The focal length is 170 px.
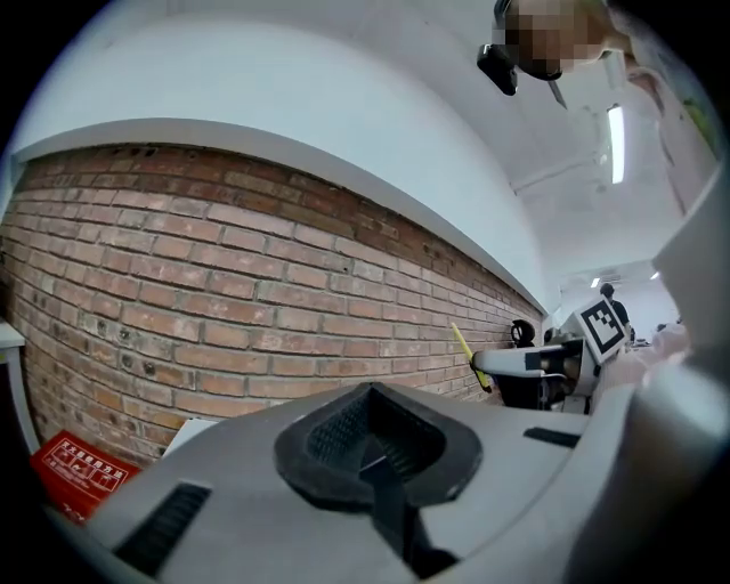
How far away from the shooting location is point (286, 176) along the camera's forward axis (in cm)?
43.7

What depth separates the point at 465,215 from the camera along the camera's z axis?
66.3cm

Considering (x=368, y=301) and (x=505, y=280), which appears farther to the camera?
(x=505, y=280)

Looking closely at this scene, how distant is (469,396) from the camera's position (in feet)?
2.484

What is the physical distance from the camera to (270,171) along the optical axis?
1.352 ft

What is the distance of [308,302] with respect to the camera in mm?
436

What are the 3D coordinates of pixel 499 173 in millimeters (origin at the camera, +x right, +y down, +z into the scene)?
(1380, -1251, 1313)

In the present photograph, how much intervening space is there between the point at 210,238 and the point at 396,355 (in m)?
0.634

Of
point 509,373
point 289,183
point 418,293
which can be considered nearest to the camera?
point 509,373

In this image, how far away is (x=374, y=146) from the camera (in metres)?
0.438

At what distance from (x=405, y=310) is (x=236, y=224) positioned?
0.576 m

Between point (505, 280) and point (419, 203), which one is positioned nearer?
point (419, 203)

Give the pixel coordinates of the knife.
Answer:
(465, 348)

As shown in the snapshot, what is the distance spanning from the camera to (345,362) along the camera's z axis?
46.3cm

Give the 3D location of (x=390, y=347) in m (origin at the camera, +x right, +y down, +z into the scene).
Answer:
(0.078, 0.177, 0.545)

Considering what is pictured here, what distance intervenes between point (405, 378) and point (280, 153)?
2.583 feet

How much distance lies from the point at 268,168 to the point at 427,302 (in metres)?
0.721

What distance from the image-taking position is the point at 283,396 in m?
0.369
